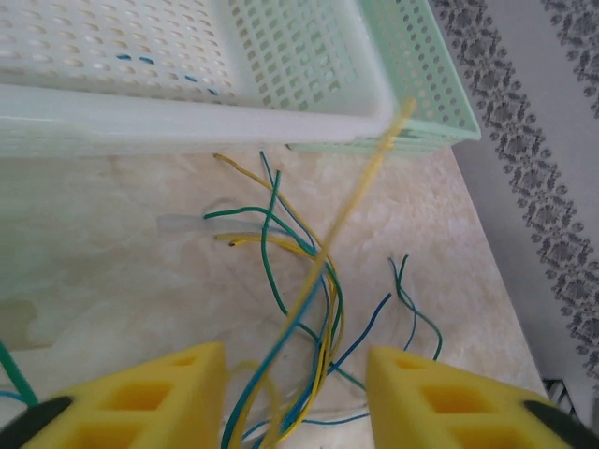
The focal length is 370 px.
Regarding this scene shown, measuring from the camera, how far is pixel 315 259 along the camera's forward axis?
0.307 meters

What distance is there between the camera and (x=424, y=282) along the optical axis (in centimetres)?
40.5

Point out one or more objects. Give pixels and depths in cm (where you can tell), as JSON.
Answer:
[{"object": "white basket", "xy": [187, 117], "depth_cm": 13.4}, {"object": "cables", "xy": [315, 285]}, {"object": "marbled worktop", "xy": [103, 253], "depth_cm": 20.2}]

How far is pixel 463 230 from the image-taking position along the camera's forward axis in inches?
20.27

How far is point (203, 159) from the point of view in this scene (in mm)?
265

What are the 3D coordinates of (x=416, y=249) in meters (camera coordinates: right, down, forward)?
(0.139, 0.025, 0.416)

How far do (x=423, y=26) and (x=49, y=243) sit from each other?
0.482 metres

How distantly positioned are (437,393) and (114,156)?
21.8 cm

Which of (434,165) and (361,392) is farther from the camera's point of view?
(434,165)

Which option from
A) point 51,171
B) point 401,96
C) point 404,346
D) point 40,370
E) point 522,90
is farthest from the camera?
point 522,90

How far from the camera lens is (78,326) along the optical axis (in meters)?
0.183

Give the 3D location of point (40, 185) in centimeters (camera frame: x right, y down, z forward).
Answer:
(-13.3, -2.2, 19.2)

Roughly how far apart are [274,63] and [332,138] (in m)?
0.131

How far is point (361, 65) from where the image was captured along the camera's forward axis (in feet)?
0.823

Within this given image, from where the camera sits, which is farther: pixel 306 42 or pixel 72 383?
pixel 306 42

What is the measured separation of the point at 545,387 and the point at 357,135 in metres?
0.584

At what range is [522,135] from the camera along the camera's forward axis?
578 mm

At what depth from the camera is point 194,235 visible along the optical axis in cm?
24.2
